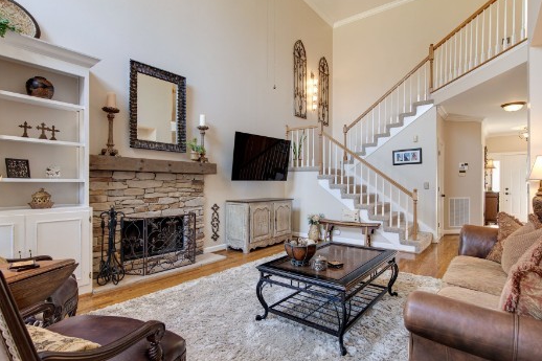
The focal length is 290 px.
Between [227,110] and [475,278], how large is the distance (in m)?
4.29

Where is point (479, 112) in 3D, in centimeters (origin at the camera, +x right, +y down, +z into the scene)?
(442, -143, 611)

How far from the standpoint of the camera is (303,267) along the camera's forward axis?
2.47 m

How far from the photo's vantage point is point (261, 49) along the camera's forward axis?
19.5ft

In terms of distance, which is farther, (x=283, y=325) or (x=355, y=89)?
(x=355, y=89)

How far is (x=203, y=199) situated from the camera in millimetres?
4752

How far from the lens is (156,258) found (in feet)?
13.1

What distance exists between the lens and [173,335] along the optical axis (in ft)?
4.68

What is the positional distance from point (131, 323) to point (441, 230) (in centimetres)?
634

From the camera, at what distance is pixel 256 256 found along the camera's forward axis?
181 inches

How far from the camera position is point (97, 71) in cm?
356

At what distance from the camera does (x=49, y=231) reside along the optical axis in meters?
2.84

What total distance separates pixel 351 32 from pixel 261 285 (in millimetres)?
7834

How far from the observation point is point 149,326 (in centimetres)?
122

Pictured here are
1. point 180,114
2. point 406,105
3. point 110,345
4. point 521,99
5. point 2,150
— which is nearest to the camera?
point 110,345

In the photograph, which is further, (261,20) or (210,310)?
(261,20)

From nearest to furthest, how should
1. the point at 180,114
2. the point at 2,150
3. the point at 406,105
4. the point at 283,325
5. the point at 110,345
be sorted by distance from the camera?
the point at 110,345 → the point at 283,325 → the point at 2,150 → the point at 180,114 → the point at 406,105

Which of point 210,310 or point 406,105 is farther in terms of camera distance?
point 406,105

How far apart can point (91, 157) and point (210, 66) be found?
8.25 ft

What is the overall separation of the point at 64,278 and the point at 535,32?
4825mm

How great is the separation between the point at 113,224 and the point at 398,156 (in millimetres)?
5409

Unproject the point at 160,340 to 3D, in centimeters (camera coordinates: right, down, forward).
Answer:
(-50, 73, 132)

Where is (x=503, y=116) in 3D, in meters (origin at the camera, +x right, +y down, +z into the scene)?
(5.14, -1.40, 6.35)
